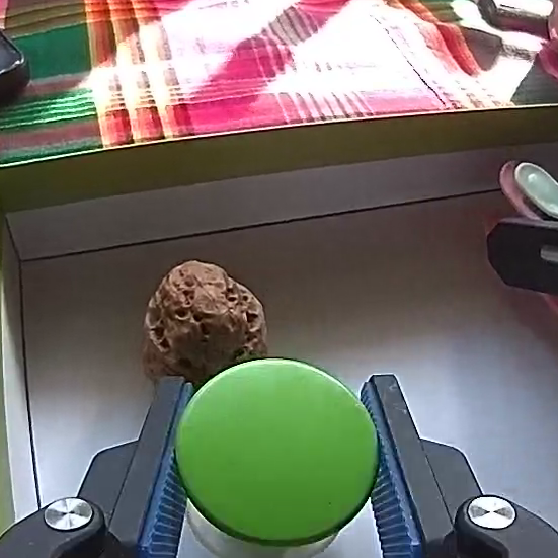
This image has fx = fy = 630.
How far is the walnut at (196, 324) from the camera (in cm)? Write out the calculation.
True size ≈ 2.6 cm
Opposite edges: (144, 324), (266, 324)
Size in pixels = 266 − 144 = 122 px
Depth = focal length × true size ÷ size in pixels = 630 × 2.6 ÷ 122 = 13.4 cm
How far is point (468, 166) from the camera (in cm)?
18.2
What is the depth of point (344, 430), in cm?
10.0
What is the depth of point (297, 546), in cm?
9.0
